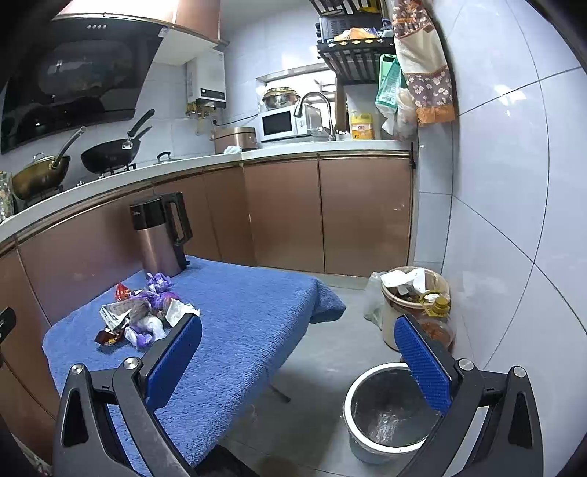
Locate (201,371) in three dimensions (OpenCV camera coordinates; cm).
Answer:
(-14.8, 18.7, 29.1)

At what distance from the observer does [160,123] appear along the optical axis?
3.779 feet

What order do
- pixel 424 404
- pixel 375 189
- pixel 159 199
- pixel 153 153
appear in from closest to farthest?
pixel 424 404, pixel 159 199, pixel 375 189, pixel 153 153

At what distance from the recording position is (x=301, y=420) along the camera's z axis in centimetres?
58.8

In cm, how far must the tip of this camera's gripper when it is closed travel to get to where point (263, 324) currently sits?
28.8

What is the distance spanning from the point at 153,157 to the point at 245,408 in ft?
4.928

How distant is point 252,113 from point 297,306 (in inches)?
67.70

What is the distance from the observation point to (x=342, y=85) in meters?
1.236

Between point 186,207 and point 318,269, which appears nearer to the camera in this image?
point 186,207

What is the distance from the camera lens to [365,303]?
3.410 feet

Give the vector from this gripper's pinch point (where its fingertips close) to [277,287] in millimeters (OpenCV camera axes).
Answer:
(-48, 50, 383)

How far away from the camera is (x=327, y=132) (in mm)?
1396

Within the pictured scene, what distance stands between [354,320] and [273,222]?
688 mm

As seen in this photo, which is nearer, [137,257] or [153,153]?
[137,257]

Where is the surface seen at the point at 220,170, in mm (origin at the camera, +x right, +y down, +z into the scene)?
(-393, -404, 1049)

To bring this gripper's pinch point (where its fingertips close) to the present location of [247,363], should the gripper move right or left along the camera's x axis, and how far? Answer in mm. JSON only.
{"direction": "left", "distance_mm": 78}

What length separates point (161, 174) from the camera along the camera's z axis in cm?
72.5

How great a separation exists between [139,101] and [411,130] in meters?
1.545

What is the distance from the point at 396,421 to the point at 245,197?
4.182ft

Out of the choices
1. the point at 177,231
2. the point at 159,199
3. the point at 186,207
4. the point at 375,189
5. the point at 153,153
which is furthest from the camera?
the point at 153,153

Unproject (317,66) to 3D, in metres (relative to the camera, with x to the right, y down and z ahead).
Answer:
(0.148, -1.418, 1.318)

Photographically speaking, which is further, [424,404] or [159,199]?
[159,199]

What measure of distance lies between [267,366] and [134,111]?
1.460 metres

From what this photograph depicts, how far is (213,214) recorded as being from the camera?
1.043 metres

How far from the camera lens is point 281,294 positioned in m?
0.481

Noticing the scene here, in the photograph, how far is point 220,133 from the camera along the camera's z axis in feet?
4.695

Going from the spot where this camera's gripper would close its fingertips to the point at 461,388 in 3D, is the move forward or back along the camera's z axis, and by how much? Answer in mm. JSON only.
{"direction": "back", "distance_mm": 81}
